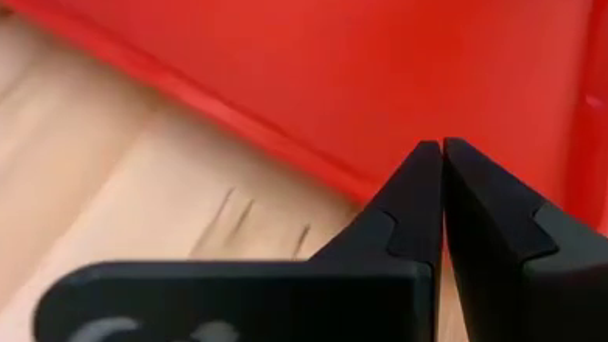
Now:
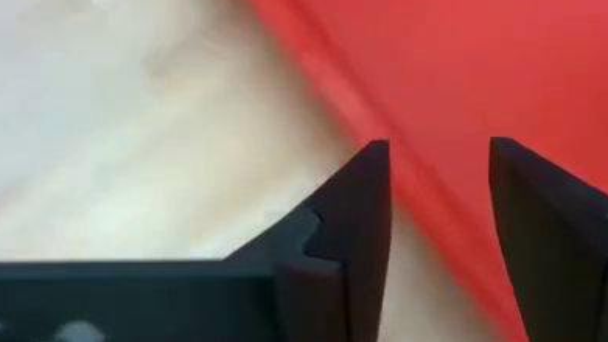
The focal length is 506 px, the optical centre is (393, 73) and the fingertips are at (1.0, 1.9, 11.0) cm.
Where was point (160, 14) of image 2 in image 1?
out of view
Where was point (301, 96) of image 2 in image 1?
[126, 92]
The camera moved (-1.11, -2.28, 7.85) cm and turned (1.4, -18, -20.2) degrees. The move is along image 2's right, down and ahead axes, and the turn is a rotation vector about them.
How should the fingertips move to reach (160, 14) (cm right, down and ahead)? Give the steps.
Same point in image 1: out of view, so can't triangulate
Depth by eye ≈ 16.5 cm
Right of the camera = (x − centre x) × depth / focal length = (160 − 393) × 16.5 / 506 = -7.6 cm
Down from the camera = (y − centre y) × depth / focal length = (14 − 73) × 16.5 / 506 = -1.9 cm
From the fingertips = (right, down, depth) − fingertips = (-7.6, -1.9, 16.5) − (1.0, 1.9, 11.0) = (-8.6, -3.8, 5.5) cm
Between the fingers? no
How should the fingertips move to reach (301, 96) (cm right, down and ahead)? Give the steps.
Same point in image 1: (126, 92)
Lens distortion: small
Corrected for the turn = (126, 92) rotated by (-1.4, 18, 20.2) degrees = (309, 44)
Shift in y = 44 − 96 = -52 px
Pixels from centre = 44 − 73 = -29 px
Depth = (focal length × move down − pixels from centre × move ahead) / shift = (506 × (-2.28) − (-29) × 7.85) / (-52) = (-1153.68 − (-227.65)) / (-52) = -926.03 / (-52) = 17.8 cm
Right of the camera = (x − centre x) × depth / focal length = (301 − 393) × 17.8 / 506 = -3.2 cm
Down from the camera = (y − centre y) × depth / focal length = (96 − 73) × 17.8 / 506 = 0.8 cm
From the fingertips = (right, down, depth) − fingertips = (-3.2, 0.8, 17.8) − (1.0, 1.9, 11.0) = (-4.2, -1.1, 6.8) cm
Between the fingers? no
